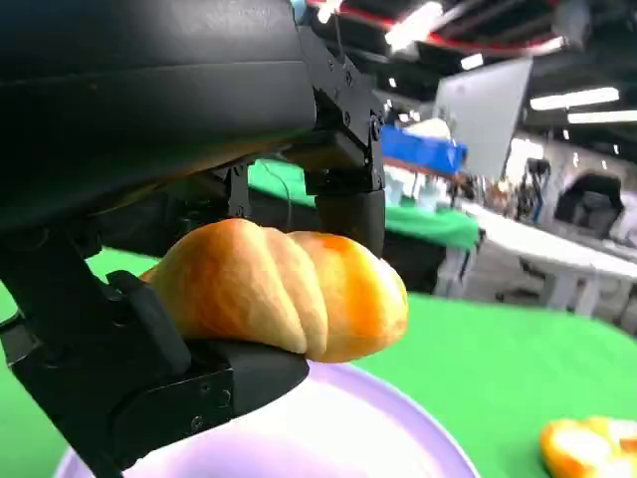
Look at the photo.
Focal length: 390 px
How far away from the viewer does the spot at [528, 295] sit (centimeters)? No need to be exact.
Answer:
About 251 centimeters.
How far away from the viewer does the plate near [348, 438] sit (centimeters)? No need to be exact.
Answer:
About 24 centimeters.
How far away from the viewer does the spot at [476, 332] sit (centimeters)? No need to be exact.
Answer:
About 46 centimeters.
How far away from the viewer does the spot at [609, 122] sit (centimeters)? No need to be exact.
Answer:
About 422 centimeters.
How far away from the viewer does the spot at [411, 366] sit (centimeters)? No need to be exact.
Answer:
About 35 centimeters.
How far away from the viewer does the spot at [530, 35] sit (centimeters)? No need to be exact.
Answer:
About 437 centimeters.
